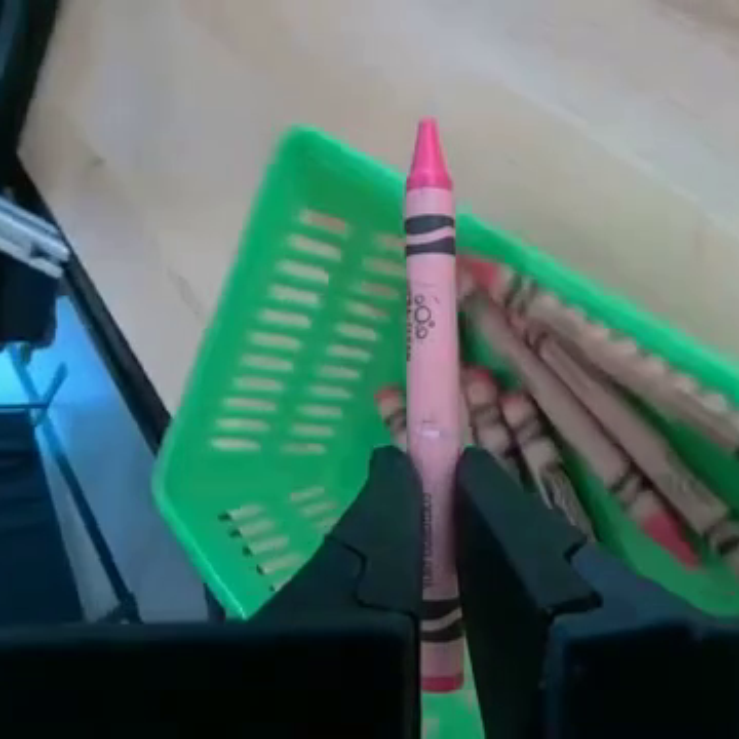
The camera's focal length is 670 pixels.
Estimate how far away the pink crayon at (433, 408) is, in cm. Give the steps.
True size ≈ 8.9 cm
Opposite edges: (430, 120), (437, 690)
Size in the image = sqrt((437 - 430)^2 + (690 - 120)^2) = 570 px
Depth = focal length * true size / size in the image = 670 * 8.9 / 570 = 10.5 cm
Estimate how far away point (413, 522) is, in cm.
7.9
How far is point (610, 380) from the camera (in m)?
0.152
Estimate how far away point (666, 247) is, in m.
0.155
